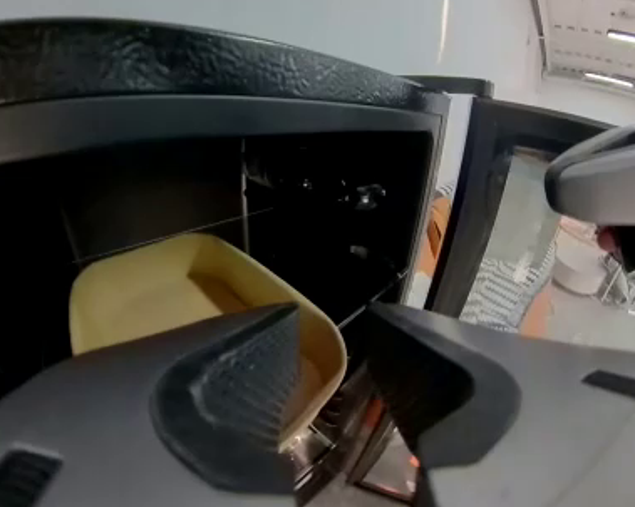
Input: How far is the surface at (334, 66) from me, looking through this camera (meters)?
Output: Approximately 0.088 m.
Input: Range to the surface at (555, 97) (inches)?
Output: Looks like 88.5 in.
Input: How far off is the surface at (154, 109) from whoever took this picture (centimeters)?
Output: Somewhere near 5.6 cm.
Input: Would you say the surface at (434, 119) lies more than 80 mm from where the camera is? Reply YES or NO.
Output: YES.
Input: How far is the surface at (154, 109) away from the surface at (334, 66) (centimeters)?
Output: The distance is about 7.5 cm.
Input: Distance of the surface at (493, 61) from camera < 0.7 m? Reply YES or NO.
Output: NO.
